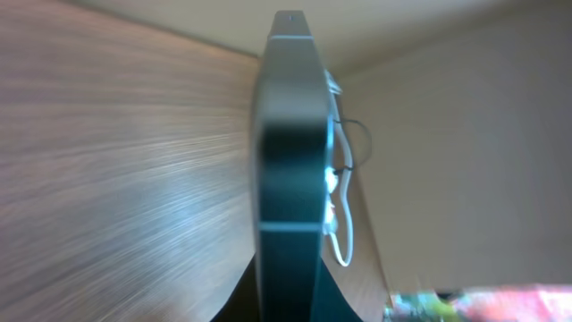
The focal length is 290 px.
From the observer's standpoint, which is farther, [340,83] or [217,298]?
[340,83]

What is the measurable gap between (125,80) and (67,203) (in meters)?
0.139

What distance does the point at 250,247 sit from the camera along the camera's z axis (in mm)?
422

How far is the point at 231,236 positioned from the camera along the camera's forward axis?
0.391 meters

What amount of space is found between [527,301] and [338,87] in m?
2.320

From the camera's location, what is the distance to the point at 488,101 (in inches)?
31.74

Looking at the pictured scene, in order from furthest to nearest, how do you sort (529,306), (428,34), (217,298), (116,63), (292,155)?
(529,306) > (428,34) > (217,298) > (116,63) > (292,155)

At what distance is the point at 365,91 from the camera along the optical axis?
0.952 meters

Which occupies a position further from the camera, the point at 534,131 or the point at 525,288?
the point at 525,288

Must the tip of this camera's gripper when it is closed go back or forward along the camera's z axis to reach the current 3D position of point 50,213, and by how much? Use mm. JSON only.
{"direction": "forward", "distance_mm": 127}

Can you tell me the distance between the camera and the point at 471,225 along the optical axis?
0.869m

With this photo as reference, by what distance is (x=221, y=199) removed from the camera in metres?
0.389

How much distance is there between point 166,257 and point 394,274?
0.907 m

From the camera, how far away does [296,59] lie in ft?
0.198

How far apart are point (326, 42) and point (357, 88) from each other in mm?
380

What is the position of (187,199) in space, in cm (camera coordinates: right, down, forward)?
(-11.6, 4.4, 33.9)

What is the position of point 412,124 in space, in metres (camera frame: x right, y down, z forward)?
(0.393, -0.116, 0.903)

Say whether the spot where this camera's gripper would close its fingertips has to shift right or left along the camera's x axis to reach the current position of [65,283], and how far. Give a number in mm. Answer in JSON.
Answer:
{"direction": "left", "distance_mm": 169}

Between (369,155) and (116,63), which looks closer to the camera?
(116,63)

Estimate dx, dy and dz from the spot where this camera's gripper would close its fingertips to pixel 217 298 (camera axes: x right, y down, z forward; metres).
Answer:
(-0.082, 0.131, 0.253)

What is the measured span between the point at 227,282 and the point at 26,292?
0.678 ft

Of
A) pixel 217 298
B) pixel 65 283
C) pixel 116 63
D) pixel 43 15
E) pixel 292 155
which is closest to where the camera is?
pixel 292 155

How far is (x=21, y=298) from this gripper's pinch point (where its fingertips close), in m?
0.217

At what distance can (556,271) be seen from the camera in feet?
2.613

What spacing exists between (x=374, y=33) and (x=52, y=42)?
58.2 cm

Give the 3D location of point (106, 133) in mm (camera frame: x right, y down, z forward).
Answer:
(-170, -27, 273)

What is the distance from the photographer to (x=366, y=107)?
0.959 m
